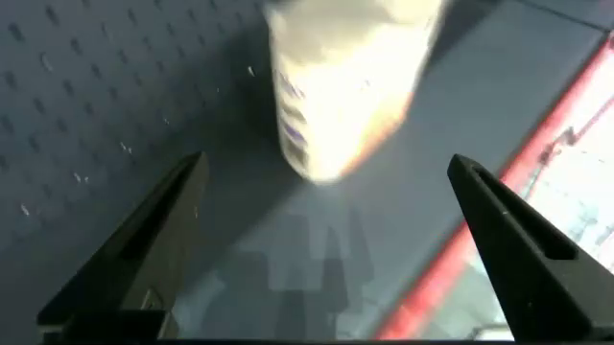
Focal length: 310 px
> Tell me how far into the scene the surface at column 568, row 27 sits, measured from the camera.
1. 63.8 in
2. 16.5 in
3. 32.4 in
2
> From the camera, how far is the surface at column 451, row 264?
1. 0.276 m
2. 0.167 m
1
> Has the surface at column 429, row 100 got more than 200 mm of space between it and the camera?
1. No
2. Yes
2
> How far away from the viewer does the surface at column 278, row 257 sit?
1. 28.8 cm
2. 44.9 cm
1
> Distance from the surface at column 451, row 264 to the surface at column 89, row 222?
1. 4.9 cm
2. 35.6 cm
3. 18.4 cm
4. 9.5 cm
2
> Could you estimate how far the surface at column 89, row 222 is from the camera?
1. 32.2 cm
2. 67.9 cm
1
